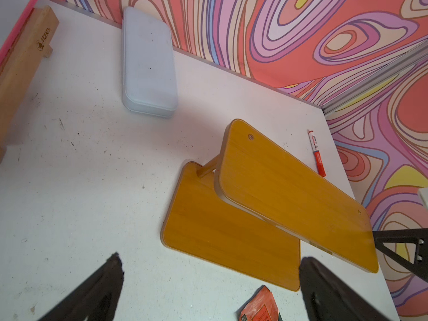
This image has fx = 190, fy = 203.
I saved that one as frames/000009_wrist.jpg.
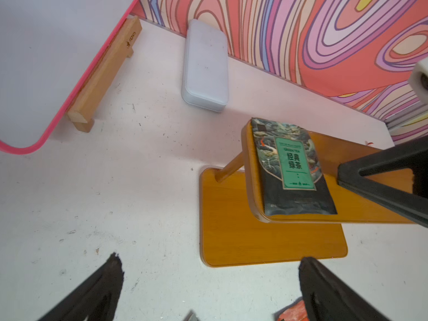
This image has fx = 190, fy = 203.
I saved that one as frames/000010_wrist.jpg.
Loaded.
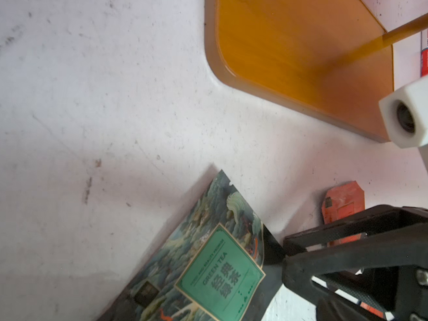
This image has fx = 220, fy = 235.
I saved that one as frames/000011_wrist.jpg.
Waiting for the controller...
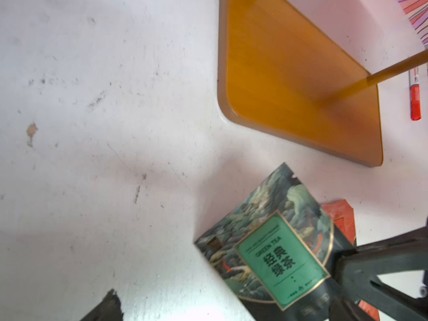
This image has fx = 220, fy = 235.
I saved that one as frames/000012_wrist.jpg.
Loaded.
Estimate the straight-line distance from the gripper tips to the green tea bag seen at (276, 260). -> 56 mm
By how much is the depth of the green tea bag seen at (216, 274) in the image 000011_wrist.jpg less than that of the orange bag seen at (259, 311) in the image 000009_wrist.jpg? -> 182 mm
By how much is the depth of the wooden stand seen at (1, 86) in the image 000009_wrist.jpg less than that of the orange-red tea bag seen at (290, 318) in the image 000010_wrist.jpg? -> 86 mm
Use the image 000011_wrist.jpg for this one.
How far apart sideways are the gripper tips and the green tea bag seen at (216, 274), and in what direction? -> Left 5 mm
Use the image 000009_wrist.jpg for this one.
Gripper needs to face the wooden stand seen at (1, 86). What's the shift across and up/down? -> Left 205 mm, up 69 mm
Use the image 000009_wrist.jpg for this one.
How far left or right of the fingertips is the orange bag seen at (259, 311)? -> Right 79 mm
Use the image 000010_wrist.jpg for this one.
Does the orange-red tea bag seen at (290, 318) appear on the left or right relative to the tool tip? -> Right
